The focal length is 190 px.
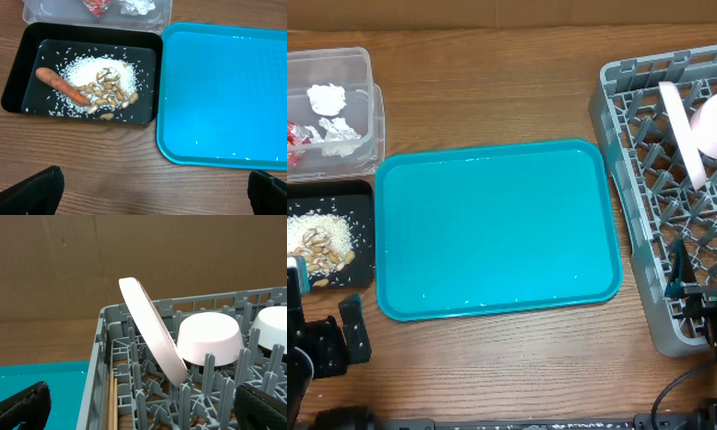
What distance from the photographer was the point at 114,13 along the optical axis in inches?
16.54

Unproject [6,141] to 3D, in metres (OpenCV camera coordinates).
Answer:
(-0.246, 0.061, 0.363)

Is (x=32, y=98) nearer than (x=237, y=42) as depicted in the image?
Yes

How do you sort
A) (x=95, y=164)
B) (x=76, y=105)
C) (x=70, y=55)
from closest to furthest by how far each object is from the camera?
(x=95, y=164)
(x=76, y=105)
(x=70, y=55)

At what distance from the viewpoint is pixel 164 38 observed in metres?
0.41

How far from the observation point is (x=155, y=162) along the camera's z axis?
1.145ft

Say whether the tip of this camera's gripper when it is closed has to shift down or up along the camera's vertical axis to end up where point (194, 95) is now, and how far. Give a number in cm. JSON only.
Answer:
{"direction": "up", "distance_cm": 5.8}

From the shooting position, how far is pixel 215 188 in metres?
0.34

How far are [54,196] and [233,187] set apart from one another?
333mm

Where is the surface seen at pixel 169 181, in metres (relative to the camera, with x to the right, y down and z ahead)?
(0.046, 0.130, 0.339)

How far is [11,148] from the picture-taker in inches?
14.13

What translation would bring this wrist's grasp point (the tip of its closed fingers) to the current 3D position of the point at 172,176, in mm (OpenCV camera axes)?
(45, 88, 247)

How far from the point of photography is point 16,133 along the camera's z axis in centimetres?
36.7

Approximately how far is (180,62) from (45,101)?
280mm

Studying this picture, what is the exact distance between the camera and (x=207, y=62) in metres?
0.41

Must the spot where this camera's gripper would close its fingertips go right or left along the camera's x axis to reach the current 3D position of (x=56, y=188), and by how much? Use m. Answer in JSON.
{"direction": "left", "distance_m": 0.046}

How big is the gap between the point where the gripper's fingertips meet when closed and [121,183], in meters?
0.27

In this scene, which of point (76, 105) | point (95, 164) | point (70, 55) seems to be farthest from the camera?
point (70, 55)

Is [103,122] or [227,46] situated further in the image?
[227,46]

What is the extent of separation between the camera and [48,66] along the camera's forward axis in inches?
15.92

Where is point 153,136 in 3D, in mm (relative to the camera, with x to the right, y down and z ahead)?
(19, 55, 363)

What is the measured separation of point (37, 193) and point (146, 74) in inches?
13.33

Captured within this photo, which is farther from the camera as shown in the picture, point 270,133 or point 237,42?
point 237,42

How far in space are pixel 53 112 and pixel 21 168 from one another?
4.30 inches

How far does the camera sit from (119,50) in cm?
41.5

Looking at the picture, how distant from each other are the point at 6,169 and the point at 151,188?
25.2 cm

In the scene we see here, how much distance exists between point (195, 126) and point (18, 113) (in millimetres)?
321
